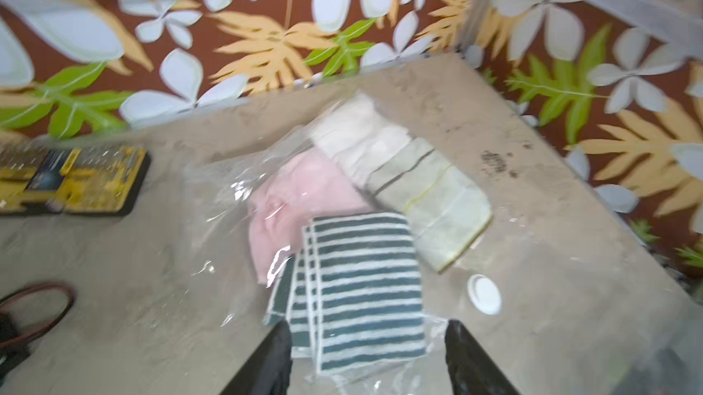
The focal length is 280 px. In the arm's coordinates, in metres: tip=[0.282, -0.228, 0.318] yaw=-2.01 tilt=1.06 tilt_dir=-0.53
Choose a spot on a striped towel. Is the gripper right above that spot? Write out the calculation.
Striped towel: pixel (364, 280)
Going straight down, the gripper lands at: (333, 365)
Gap right in the image ≈ 0.034 m
Gap up in the image ≈ 0.088 m
Image right, in the arm's axes = (cos(yaw), sin(yaw)) = (cos(-2.01), sin(-2.01)) = (-0.425, -0.905)
Image up, in the arm's axes = (-sin(yaw), cos(yaw)) = (0.905, -0.425)
Move = gap right * image right + gap up * image up = 0.034 * (-0.425, -0.905) + 0.088 * (0.905, -0.425) = (0.065, -0.068) m
Target = tip + move = (0.282, -0.228) + (0.065, -0.068) = (0.347, -0.296) m
Length of the move = sqrt(0.065^2 + (-0.068)^2) = 0.094 m
Lined up (within 0.02 m)? 0.094 >= 0.02, so no
